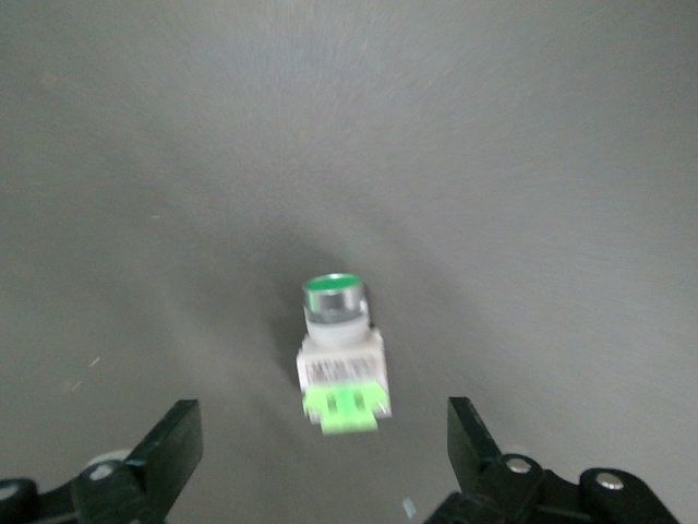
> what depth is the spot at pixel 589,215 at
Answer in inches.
Its depth is about 7.4 inches.
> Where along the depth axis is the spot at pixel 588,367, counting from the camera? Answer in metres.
0.202 metres.
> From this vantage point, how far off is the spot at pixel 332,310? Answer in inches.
I'd say 6.8 inches.
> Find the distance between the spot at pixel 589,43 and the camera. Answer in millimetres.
Close to 173 millimetres.
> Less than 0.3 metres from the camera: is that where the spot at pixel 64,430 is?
Yes.
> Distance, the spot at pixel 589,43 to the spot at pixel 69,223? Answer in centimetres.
About 24.2 centimetres.
